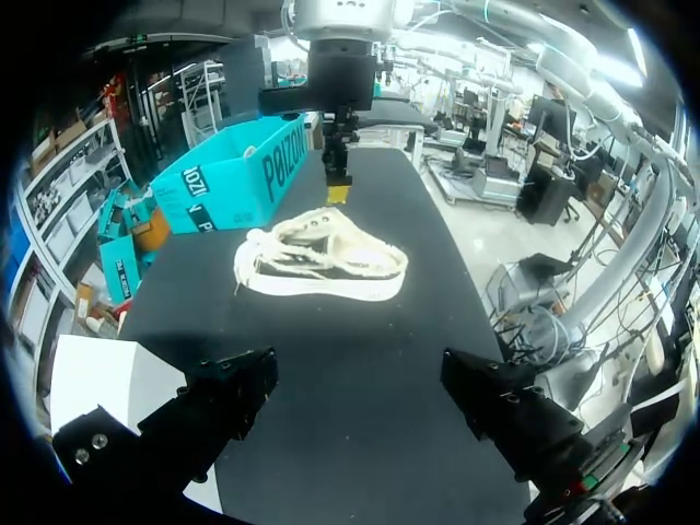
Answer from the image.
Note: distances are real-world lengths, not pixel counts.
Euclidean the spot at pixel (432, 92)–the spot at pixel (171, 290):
403.6 centimeters
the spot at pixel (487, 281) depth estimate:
116.8 centimeters
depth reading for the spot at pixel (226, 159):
60.9 centimeters
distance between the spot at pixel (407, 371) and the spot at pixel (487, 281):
113.8 centimeters
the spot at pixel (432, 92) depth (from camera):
275.7 centimeters
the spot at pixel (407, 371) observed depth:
26.3 centimeters
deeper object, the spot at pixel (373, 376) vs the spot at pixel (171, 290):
the spot at pixel (171, 290)
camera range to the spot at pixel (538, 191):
136.9 centimeters
